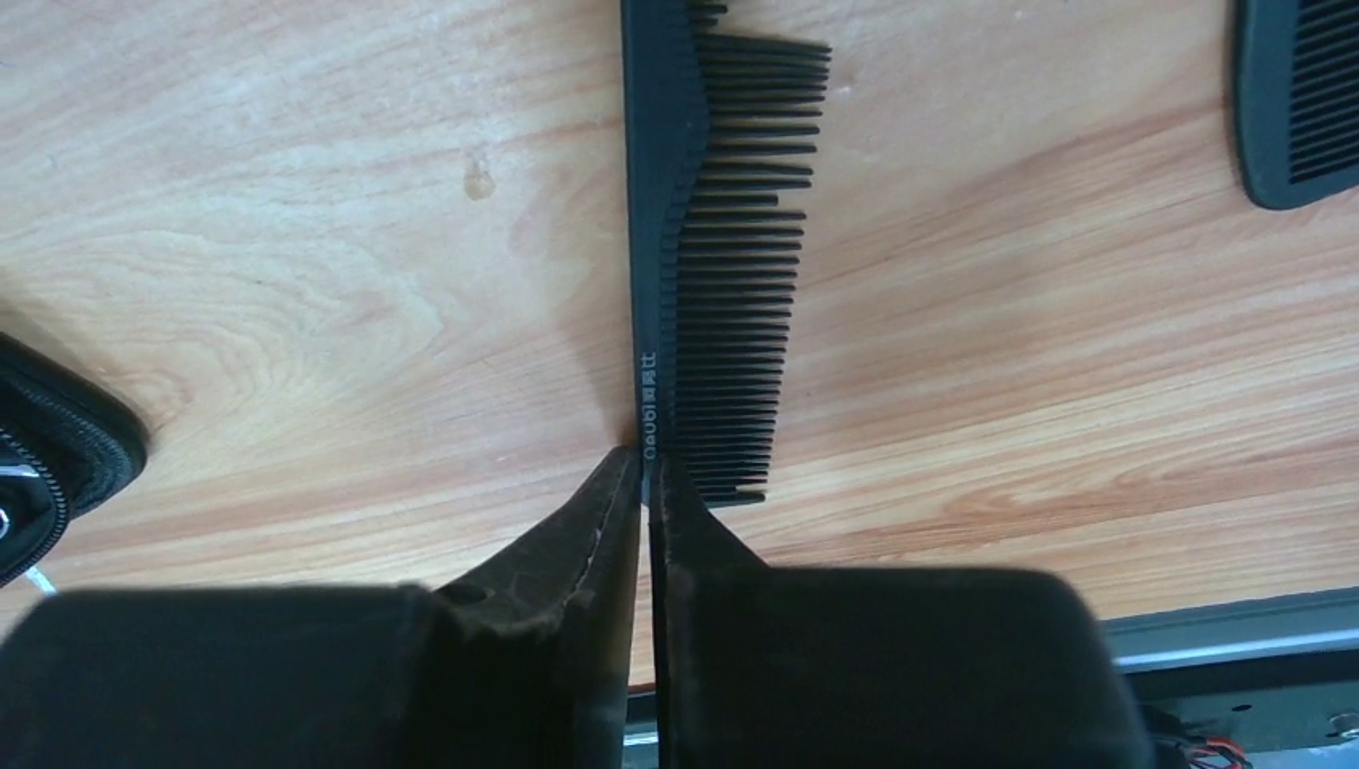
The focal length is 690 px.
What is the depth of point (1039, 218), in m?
0.110
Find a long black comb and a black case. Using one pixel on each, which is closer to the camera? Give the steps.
Long black comb: pixel (723, 88), depth ≈ 9.5 cm
Black case: pixel (72, 436), depth ≈ 13.2 cm
Depths: 9.5 < 13.2
Answer: long black comb
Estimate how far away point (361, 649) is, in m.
0.032
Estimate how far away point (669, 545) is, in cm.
9.1
